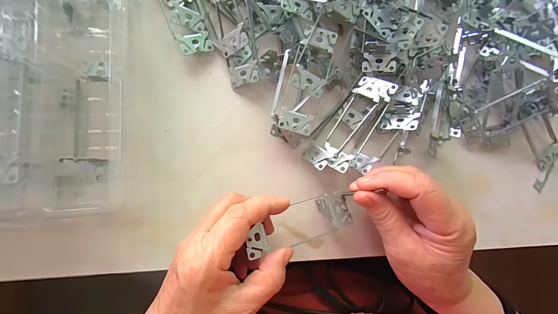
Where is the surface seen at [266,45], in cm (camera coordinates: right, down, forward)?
(-1.4, -12.3, 28.0)

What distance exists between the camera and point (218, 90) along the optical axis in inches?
10.62

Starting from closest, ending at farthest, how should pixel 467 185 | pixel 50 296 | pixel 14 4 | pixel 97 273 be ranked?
pixel 14 4, pixel 97 273, pixel 467 185, pixel 50 296

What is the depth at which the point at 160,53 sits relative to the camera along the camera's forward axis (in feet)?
0.87

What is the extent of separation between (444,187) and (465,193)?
27 millimetres

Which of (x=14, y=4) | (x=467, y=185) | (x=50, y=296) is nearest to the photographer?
(x=14, y=4)

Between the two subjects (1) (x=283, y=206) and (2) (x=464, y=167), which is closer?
(1) (x=283, y=206)

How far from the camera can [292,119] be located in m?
0.25

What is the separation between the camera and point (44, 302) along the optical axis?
870mm

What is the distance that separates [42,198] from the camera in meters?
0.19

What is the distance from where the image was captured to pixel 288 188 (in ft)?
0.88

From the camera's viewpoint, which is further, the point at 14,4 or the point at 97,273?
the point at 97,273

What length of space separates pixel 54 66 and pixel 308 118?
0.707ft

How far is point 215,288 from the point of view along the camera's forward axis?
18.3 centimetres

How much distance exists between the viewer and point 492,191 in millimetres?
293

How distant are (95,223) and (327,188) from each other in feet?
0.76

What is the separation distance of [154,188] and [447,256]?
0.27 m

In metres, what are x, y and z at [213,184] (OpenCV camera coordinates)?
(-0.068, 0.028, 0.261)

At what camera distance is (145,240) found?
0.25 meters

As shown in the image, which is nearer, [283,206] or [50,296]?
[283,206]

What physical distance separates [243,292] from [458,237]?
0.17 metres

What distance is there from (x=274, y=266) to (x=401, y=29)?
25.7 cm

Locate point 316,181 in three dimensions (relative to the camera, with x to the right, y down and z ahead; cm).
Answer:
(3.9, 2.6, 27.0)
